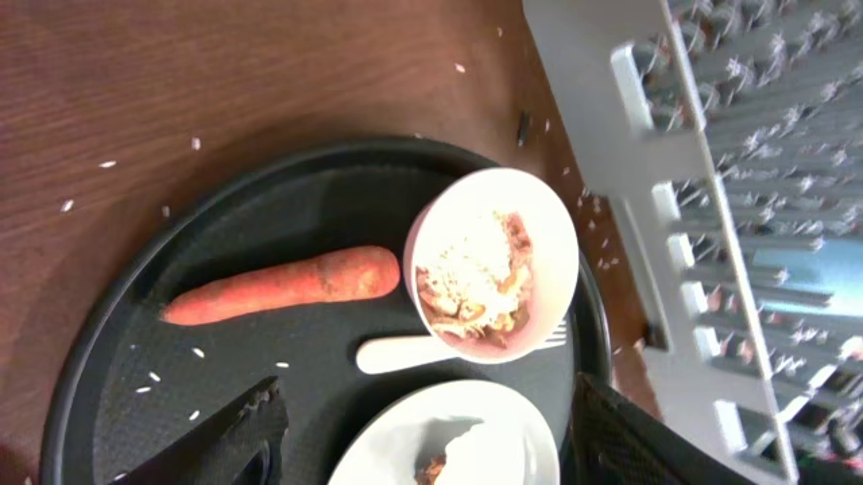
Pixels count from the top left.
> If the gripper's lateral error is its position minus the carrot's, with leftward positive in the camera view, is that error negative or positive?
Negative
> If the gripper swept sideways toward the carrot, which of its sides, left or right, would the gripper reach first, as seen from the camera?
Right
